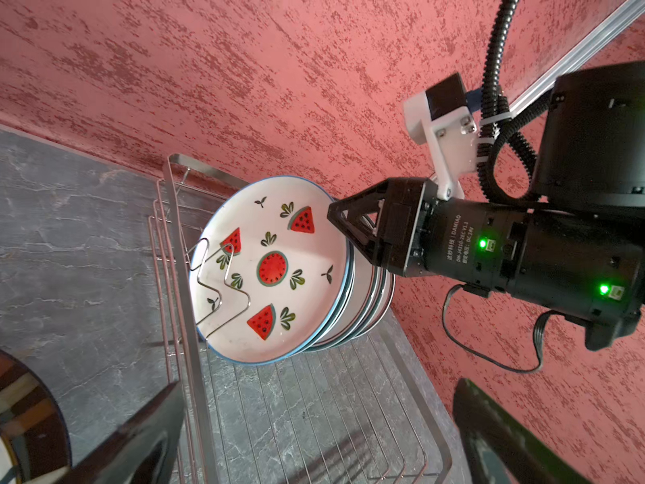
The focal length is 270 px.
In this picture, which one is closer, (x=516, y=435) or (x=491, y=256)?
(x=516, y=435)

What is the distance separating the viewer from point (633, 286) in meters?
0.137

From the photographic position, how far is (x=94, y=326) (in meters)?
0.255

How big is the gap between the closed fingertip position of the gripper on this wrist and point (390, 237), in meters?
0.126

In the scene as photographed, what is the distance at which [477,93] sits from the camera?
0.197 meters

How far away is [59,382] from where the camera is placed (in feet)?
0.711

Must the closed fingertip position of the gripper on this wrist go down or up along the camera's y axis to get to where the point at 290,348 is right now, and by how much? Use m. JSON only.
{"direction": "down", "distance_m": 0.048}

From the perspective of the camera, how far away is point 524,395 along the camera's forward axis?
25.47 inches

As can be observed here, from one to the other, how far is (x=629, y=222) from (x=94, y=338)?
0.396 meters

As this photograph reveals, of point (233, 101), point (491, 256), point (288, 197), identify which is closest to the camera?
point (491, 256)

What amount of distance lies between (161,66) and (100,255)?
0.758ft

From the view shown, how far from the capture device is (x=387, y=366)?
0.593m

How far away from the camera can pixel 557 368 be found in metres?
0.621

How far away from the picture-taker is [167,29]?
12.47 inches

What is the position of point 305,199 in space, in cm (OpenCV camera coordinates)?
(-2.1, -4.7, 32.7)

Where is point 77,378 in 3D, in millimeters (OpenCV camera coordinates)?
(-206, 107, 225)

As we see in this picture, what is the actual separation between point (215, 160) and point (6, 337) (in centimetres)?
34.3

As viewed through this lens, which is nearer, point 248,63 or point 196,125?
point 248,63

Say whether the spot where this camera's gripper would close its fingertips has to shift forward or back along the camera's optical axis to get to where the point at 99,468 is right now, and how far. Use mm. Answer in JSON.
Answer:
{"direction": "back", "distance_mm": 33}

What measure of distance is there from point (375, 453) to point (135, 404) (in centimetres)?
34.8

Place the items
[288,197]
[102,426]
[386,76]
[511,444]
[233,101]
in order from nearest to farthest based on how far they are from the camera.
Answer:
[511,444]
[102,426]
[288,197]
[233,101]
[386,76]

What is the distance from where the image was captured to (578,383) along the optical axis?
0.596 metres

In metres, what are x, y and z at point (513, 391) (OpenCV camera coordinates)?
(0.459, 0.337, 0.661)

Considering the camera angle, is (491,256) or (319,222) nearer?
(491,256)

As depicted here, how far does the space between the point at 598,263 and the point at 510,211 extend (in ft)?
0.162

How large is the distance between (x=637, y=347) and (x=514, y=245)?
2.213 feet

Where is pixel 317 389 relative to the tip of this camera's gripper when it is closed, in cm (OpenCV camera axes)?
(-0.6, 15.7, 31.5)
